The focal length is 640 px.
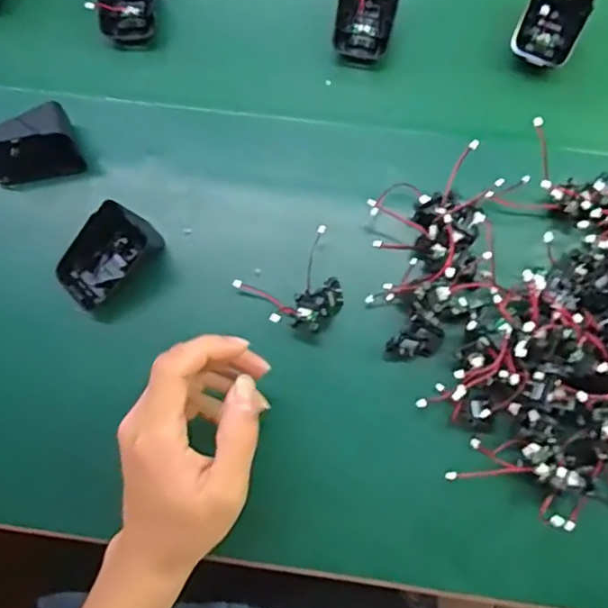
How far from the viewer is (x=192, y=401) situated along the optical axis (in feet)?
1.280

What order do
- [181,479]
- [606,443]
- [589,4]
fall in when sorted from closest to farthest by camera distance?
[181,479] < [606,443] < [589,4]

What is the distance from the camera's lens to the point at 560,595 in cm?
40.5

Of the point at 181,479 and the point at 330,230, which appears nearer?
the point at 181,479

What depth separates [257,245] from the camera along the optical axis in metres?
0.440

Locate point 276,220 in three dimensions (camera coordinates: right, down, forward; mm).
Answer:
(-20, -60, 441)

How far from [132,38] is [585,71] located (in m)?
0.600

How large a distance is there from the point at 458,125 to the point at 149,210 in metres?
0.247

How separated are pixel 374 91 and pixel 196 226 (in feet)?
0.573

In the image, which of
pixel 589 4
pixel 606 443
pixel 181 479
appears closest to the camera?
pixel 181 479

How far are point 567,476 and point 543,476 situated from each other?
13 mm

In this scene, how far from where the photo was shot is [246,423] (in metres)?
0.345

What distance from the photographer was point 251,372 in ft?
1.222

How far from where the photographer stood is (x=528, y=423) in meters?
0.390

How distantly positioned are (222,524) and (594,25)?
74.6 centimetres

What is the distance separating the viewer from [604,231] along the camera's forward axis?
1.345ft

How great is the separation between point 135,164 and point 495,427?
11.98 inches

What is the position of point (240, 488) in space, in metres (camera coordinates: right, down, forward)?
(-0.033, 0.095, 0.344)

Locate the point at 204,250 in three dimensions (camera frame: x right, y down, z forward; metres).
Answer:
(-0.069, -0.038, 0.440)

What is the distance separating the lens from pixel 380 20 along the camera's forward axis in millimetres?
460

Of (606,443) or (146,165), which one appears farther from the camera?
(146,165)

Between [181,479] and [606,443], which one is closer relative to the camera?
[181,479]

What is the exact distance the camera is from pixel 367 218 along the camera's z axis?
45.3cm
